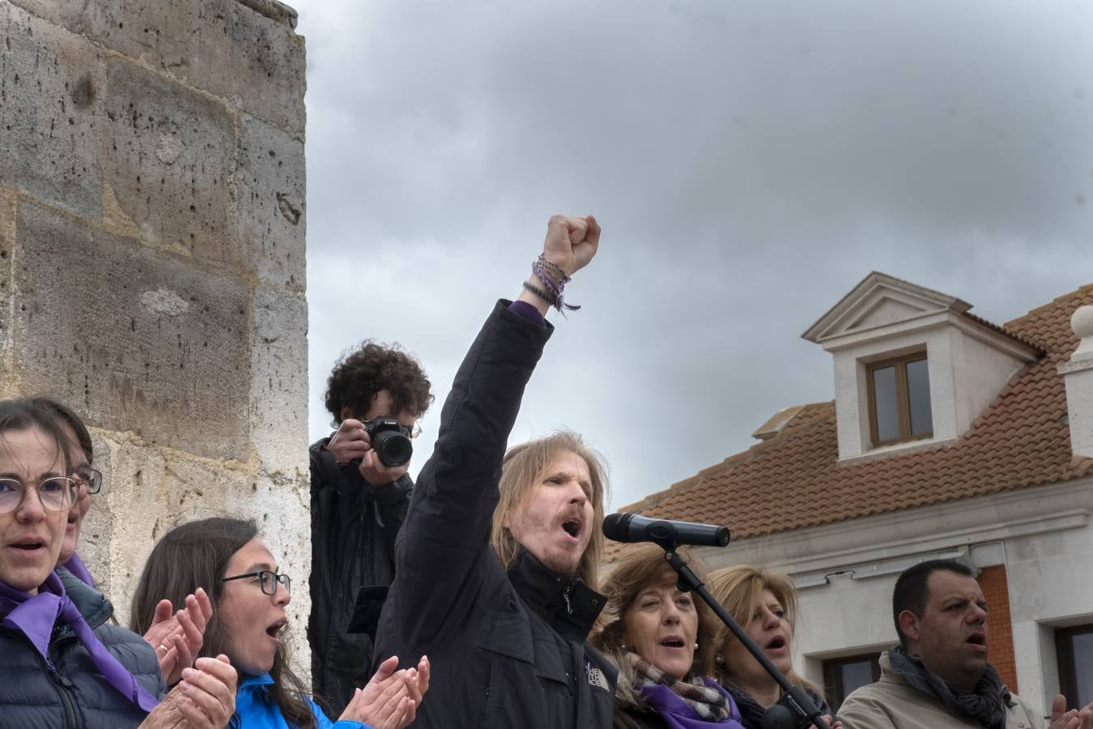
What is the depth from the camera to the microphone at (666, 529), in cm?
434.8
